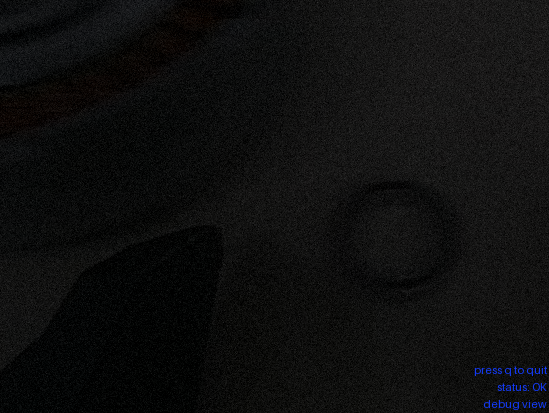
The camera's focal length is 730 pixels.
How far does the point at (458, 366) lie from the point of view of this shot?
10.4 centimetres.
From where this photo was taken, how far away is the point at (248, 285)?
11.4 centimetres.
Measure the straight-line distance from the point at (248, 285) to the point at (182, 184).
2.1 centimetres.
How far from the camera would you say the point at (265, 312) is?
11.1 centimetres.
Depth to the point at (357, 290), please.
11.1 centimetres.
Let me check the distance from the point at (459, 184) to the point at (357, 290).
2.6 centimetres.
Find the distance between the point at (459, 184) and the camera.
11.9 centimetres.
